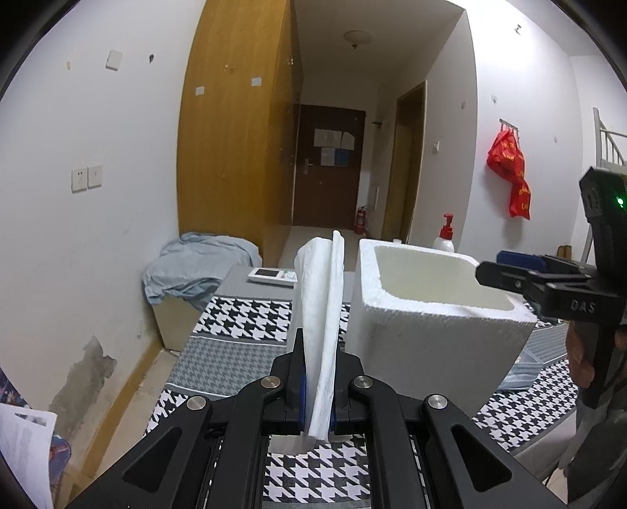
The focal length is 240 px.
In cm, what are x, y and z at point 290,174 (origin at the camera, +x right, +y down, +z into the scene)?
(-32.9, -132.0, 304.4)

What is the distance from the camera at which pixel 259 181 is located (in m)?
1.321

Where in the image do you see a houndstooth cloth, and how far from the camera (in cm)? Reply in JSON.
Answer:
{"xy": [243, 313], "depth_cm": 41.8}

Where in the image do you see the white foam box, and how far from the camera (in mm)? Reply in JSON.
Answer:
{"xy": [412, 333], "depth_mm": 167}

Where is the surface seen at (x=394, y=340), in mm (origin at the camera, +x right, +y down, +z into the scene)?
(60, 51, 171)

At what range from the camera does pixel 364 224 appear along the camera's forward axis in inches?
149.45

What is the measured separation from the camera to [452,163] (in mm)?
1411

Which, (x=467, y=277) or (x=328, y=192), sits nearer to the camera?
(x=467, y=277)

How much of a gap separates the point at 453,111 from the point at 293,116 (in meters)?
1.874

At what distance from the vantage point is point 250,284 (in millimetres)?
517

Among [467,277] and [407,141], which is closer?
[467,277]

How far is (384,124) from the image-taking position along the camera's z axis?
9.256 ft

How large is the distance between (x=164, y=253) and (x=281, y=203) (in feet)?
4.367

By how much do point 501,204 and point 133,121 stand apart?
221.6 centimetres

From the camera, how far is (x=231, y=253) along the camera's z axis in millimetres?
1262

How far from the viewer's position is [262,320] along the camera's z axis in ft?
1.332

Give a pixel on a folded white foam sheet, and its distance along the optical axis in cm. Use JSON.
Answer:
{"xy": [319, 313], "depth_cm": 10.0}

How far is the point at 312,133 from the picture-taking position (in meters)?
3.375

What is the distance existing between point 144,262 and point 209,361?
108.1 centimetres

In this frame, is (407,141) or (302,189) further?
(302,189)
